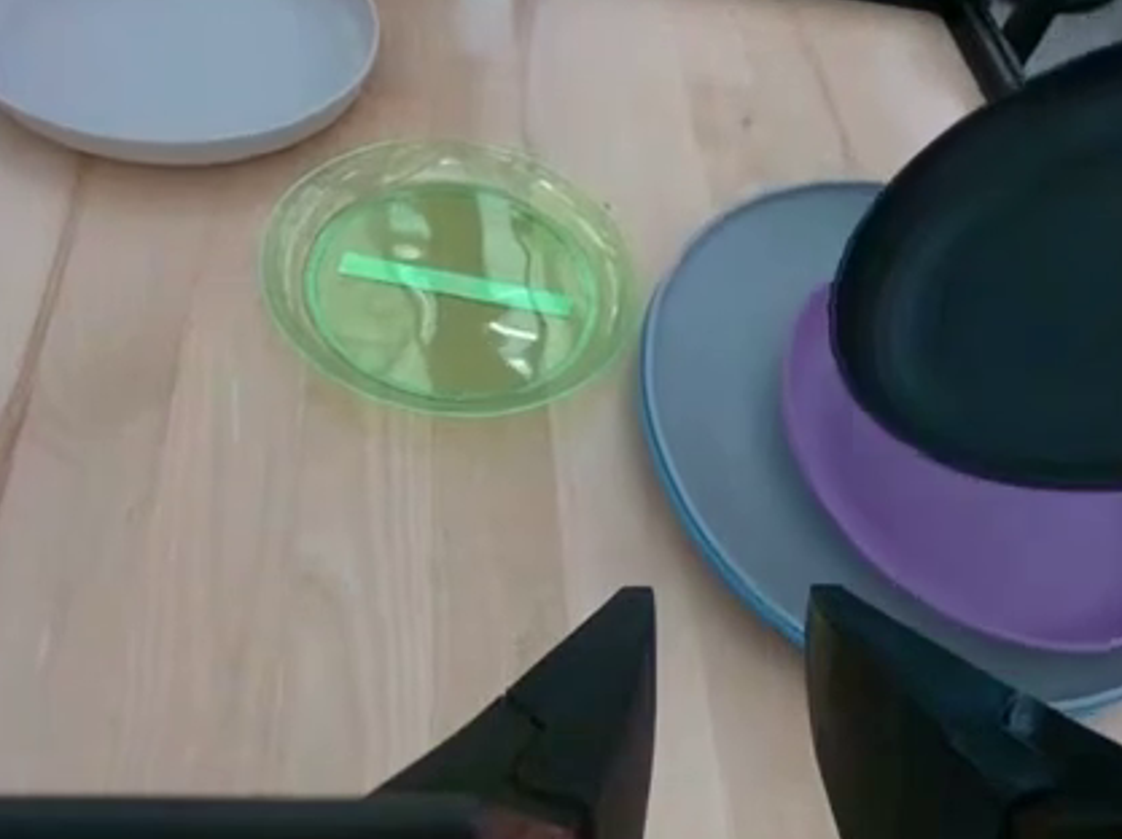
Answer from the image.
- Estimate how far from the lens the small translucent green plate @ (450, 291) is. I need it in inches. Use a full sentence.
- From where the picture was taken, the small translucent green plate @ (450, 291) is about 14.7 inches away.
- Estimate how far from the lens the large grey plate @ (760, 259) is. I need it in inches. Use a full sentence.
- From where the picture was taken, the large grey plate @ (760, 259) is about 16.1 inches away.
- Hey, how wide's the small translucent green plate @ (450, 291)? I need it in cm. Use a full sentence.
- For the small translucent green plate @ (450, 291), the width is 15.7 centimeters.
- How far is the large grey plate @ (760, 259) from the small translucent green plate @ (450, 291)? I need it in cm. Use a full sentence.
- The vector from the large grey plate @ (760, 259) to the small translucent green plate @ (450, 291) has a length of 14.3 centimeters.
